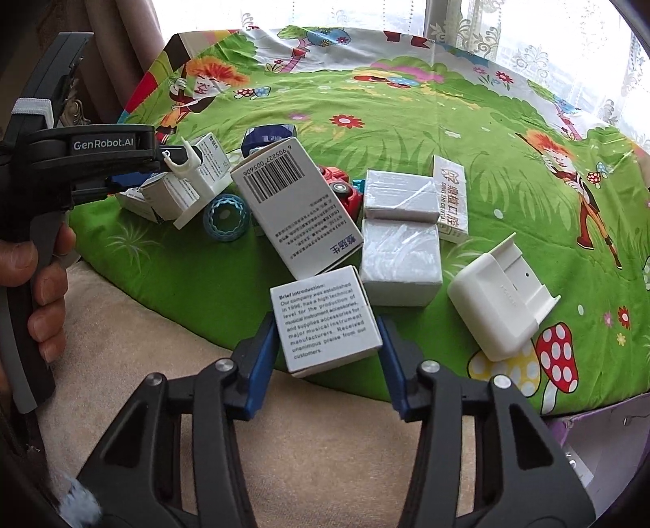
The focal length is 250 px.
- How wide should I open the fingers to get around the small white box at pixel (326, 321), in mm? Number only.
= 40
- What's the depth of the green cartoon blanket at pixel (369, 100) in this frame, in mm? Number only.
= 292
